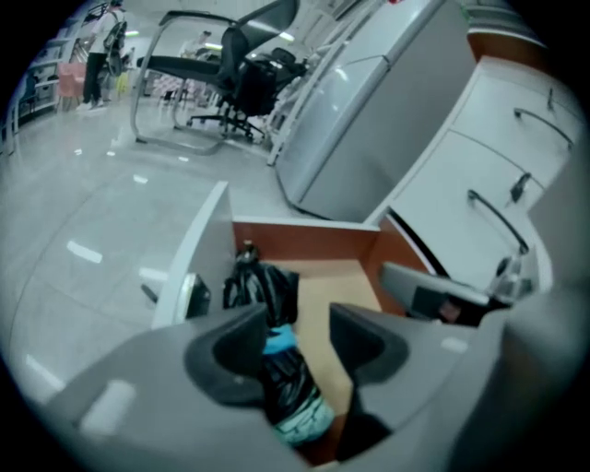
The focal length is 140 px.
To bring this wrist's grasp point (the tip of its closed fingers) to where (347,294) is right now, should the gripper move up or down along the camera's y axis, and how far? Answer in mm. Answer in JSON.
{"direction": "down", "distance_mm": 59}

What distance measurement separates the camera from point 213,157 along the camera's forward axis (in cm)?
61.7

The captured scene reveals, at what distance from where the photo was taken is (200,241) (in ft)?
0.30

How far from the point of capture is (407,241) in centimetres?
19.2

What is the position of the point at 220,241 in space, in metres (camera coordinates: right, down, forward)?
(-0.083, 0.007, 0.142)

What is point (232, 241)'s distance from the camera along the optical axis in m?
0.20

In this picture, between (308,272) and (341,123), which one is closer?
(308,272)

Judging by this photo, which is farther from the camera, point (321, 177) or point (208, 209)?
point (321, 177)

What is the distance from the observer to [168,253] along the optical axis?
0.721 ft

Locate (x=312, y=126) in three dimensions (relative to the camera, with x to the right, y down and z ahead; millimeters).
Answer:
(71, -452, 488)

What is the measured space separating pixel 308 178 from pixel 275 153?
0.56 m

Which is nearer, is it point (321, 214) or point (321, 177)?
point (321, 177)

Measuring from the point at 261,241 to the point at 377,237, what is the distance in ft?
0.74

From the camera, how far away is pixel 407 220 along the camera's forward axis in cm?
19.2

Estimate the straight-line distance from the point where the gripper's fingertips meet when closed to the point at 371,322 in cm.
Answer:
6.1

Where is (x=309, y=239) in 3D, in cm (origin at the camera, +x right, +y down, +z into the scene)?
(2.3, 0.7, 23.7)

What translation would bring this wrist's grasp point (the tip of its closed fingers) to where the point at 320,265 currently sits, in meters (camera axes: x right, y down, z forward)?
(0.042, 0.010, 0.170)

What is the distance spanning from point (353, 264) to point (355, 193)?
0.41 m

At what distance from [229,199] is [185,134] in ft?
3.53

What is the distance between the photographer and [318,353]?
164 millimetres

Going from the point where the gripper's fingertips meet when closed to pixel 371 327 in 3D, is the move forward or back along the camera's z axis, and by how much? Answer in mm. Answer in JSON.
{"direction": "back", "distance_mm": 54}

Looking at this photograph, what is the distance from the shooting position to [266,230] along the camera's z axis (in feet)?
0.69

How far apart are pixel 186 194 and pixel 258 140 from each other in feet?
5.17

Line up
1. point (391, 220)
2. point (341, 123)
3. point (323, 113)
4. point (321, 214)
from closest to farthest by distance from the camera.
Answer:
point (391, 220), point (341, 123), point (323, 113), point (321, 214)

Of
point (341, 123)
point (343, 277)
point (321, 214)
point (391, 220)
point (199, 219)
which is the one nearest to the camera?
point (199, 219)

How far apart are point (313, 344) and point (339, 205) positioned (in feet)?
1.87

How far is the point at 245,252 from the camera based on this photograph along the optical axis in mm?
223
